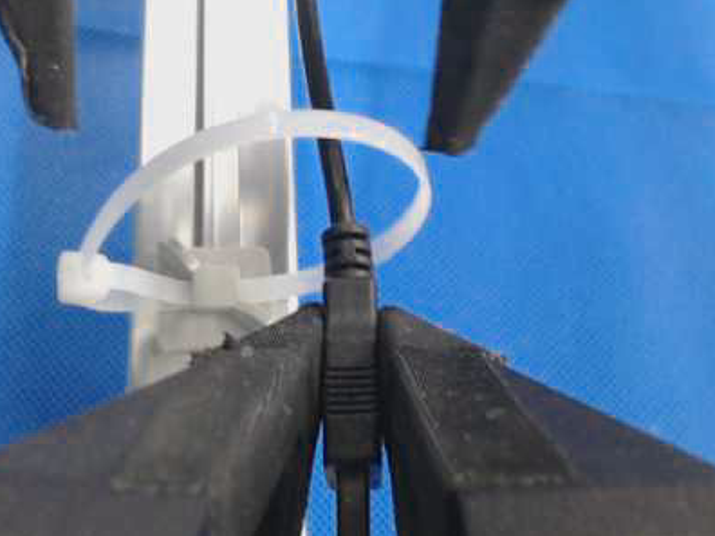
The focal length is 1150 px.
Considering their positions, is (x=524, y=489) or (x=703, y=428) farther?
(x=703, y=428)

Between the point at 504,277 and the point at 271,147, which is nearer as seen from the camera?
the point at 271,147

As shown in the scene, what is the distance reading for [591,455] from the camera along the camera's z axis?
8.3 cm

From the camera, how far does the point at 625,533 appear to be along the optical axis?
70mm

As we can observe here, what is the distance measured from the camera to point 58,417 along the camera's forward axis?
0.213 m

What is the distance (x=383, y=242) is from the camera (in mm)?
192

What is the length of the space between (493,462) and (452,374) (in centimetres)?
3.1

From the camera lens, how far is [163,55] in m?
0.237

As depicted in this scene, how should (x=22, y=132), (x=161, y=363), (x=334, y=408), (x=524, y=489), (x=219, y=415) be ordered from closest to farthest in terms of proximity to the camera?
(x=524, y=489) < (x=219, y=415) < (x=334, y=408) < (x=161, y=363) < (x=22, y=132)

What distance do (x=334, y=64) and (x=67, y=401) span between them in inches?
4.16

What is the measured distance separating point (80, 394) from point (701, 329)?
0.133 m

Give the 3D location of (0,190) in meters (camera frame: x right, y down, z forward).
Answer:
(-0.074, -0.016, 0.237)

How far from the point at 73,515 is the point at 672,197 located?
0.221 m

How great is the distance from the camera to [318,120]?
169 mm

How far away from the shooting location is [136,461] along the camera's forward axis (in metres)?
0.081

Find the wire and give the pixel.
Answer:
(315,67)

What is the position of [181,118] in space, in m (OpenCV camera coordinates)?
(-0.035, -0.030, 0.227)

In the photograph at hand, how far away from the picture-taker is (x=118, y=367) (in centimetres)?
22.1
